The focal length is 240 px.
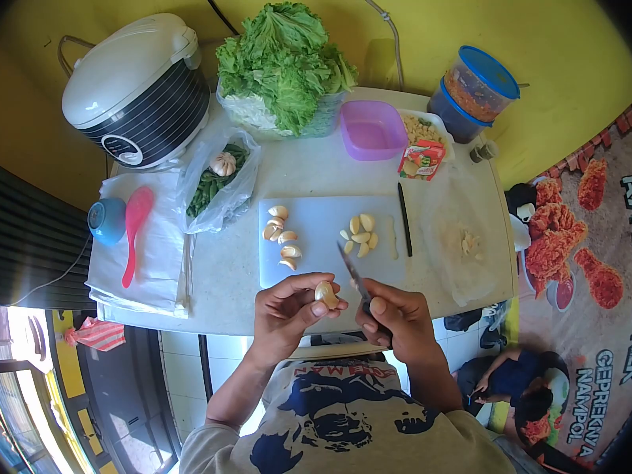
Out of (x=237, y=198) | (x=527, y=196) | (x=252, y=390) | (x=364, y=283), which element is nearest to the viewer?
(x=364, y=283)

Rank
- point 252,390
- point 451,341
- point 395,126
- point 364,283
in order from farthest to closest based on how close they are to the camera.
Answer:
1. point 451,341
2. point 395,126
3. point 252,390
4. point 364,283

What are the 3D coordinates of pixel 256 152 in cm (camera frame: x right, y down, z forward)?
(-10.0, -14.5, 38.9)

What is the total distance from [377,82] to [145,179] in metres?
0.59

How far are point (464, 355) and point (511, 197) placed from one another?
3.258 ft

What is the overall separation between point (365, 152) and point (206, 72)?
35.3 centimetres

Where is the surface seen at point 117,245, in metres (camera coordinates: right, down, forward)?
(-0.390, 0.018, 0.360)

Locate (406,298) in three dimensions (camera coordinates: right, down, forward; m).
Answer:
(0.096, 0.065, 0.238)

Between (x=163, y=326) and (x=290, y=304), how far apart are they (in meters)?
0.26

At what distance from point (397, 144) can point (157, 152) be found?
1.485ft

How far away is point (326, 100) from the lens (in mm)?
327

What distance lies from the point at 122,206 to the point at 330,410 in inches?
19.86

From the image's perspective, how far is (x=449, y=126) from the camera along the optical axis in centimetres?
45.1

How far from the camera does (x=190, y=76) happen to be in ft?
0.96

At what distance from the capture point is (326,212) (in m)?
0.40

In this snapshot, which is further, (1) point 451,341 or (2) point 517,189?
(1) point 451,341

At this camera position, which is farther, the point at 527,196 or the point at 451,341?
the point at 451,341

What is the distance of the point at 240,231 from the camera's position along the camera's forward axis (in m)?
0.39

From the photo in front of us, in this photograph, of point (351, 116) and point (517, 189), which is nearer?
point (351, 116)

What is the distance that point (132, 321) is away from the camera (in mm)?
341

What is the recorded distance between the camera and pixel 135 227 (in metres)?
0.35

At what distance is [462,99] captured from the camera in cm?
35.9

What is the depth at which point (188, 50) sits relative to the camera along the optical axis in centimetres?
24.6
